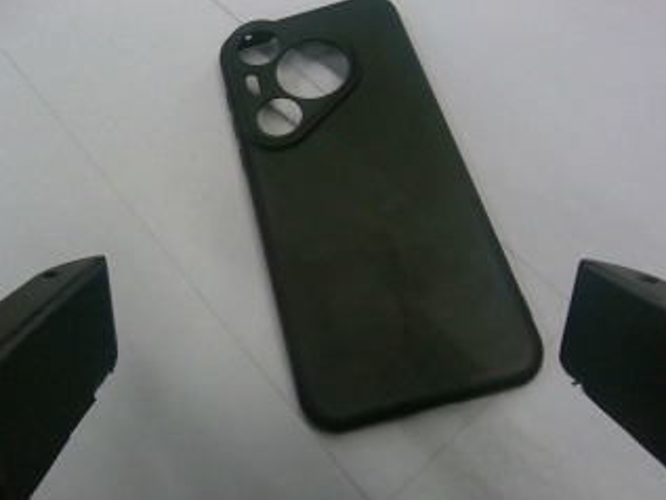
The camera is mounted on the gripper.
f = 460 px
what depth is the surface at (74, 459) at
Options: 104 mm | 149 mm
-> 149 mm
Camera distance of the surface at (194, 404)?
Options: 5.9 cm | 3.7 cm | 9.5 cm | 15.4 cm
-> 15.4 cm
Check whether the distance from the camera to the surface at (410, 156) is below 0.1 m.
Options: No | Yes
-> No
